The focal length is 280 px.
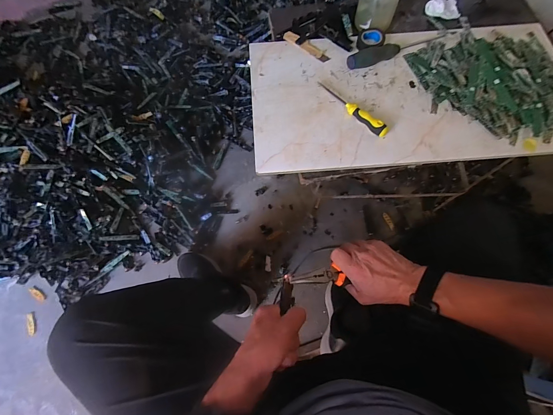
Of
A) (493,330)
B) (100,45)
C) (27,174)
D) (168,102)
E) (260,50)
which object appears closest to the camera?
(493,330)

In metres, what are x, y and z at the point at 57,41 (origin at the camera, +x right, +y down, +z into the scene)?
(-0.832, -0.632, 1.056)

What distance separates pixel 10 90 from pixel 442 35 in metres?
1.130

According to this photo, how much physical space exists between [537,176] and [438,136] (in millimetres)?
647

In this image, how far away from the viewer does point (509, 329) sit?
0.992 ft

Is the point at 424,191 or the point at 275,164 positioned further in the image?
the point at 424,191

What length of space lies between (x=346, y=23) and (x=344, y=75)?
0.398ft

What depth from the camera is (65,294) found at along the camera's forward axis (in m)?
0.794

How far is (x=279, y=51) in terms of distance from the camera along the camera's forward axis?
538 mm

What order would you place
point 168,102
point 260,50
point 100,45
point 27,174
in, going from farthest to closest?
point 100,45 > point 168,102 > point 27,174 > point 260,50

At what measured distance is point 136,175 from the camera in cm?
87.5

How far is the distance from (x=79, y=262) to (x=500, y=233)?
99.5 cm

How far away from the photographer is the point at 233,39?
1082 millimetres

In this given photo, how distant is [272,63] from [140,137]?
1.679 feet

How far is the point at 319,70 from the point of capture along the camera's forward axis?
525 millimetres

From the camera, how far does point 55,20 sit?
1088mm

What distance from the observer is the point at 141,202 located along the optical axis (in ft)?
2.898

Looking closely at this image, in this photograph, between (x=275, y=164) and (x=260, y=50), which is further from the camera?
(x=260, y=50)

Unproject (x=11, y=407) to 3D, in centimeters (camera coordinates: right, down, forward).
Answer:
(-66.2, 50.1, 69.7)

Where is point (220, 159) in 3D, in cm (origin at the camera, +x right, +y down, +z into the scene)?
(-18.8, -16.2, 94.3)

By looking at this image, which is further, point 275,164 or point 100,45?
point 100,45

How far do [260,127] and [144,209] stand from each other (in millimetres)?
573

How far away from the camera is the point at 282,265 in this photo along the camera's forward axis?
32.82 inches
